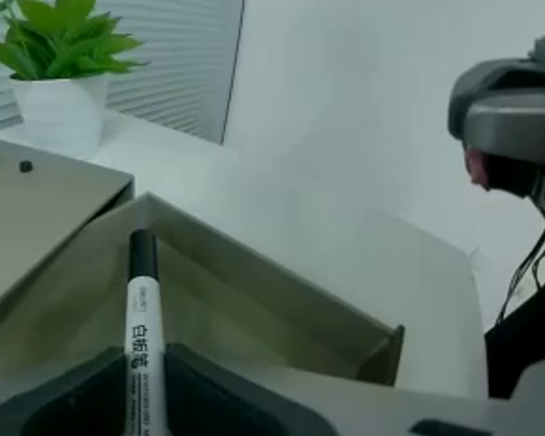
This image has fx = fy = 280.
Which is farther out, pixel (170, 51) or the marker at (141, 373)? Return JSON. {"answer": "pixel (170, 51)"}
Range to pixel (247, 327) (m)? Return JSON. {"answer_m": 0.167}
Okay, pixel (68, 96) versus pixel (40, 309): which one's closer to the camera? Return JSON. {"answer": "pixel (40, 309)"}
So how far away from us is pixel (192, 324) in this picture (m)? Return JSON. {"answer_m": 0.155}
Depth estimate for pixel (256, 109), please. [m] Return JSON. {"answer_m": 0.987}
